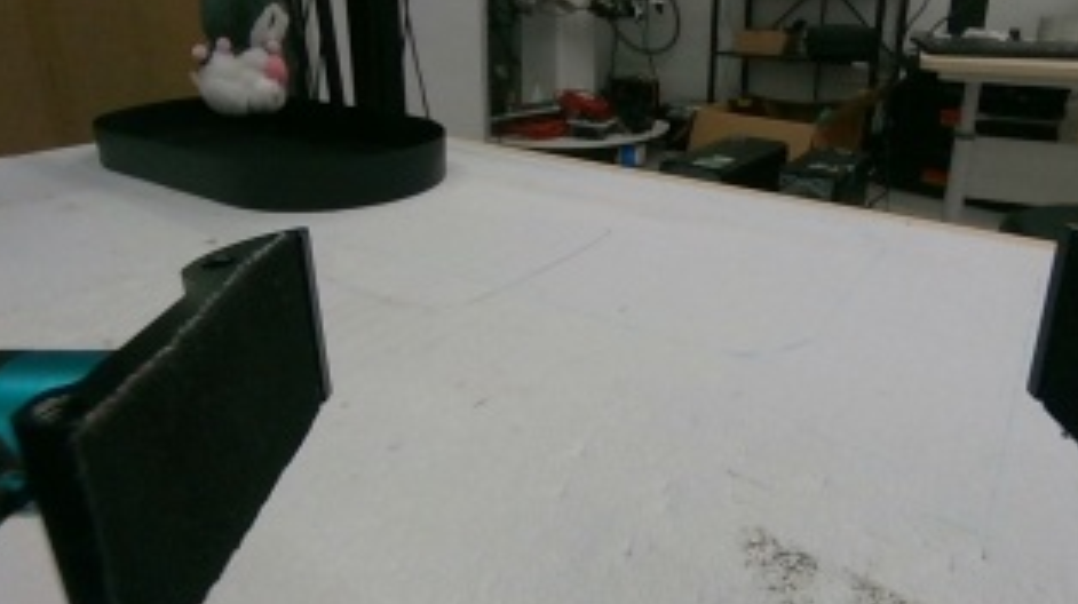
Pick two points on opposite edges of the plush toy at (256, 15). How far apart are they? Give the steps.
Actual size ≈ 6.0 cm
Endpoints: (204, 15), (286, 15)
Apparent size = 286 - 204 = 82 px
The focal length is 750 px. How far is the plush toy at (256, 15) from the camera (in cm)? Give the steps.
Distance = focal length * actual size / apparent size = 750 * 6.0 / 82 = 54.9 cm
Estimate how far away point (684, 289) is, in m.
0.33
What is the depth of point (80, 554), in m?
0.05
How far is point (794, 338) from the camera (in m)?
0.29
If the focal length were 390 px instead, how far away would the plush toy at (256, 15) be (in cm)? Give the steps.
Distance = focal length * actual size / apparent size = 390 * 6.0 / 82 = 28.5 cm
